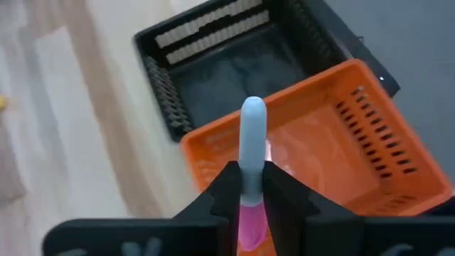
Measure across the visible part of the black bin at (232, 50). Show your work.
Actual span ≈ 15.2 cm
Edge pixels: (153, 89), (311, 13)
Span in the image = √((311 - 153)² + (89 - 13)²) = 175 px
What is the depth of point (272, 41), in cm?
25.0
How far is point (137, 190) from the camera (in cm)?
22.4
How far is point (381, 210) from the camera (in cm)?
16.4
